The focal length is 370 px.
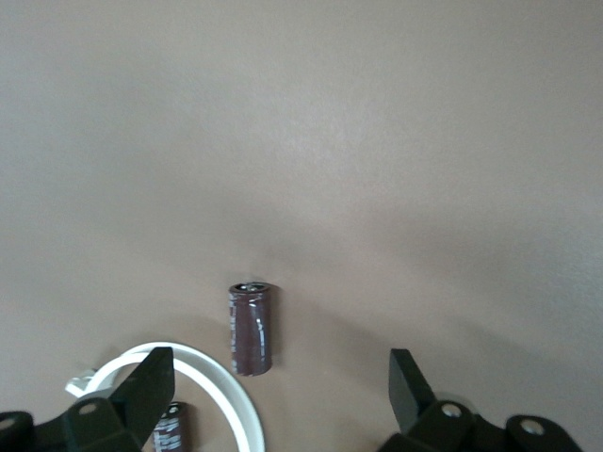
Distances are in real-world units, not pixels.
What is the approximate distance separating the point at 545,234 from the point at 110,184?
323 mm

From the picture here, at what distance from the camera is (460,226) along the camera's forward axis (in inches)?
9.17

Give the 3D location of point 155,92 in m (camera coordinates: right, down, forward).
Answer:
(-0.116, -0.107, 0.283)

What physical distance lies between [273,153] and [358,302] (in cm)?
12.2

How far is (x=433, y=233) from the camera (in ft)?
0.780

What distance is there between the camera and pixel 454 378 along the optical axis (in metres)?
0.244

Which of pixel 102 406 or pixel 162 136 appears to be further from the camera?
pixel 162 136

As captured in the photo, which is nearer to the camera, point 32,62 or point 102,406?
point 102,406

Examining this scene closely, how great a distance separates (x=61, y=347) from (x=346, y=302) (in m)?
0.277

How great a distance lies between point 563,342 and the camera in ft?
0.733

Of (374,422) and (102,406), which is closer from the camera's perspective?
(102,406)

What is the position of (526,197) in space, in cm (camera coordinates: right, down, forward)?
(13.5, -2.0, 22.1)

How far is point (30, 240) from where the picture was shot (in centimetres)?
33.7

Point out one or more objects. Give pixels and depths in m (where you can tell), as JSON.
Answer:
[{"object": "white curved ring", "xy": [221, 391]}, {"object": "smaller capacitor", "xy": [168, 428], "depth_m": 0.285}, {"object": "dark brown capacitor", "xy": [251, 329], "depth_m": 0.256}]

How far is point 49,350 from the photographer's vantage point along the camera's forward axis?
346 millimetres

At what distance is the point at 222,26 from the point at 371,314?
23.2 cm

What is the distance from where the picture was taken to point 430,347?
24.6cm

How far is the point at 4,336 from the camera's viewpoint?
0.361 m
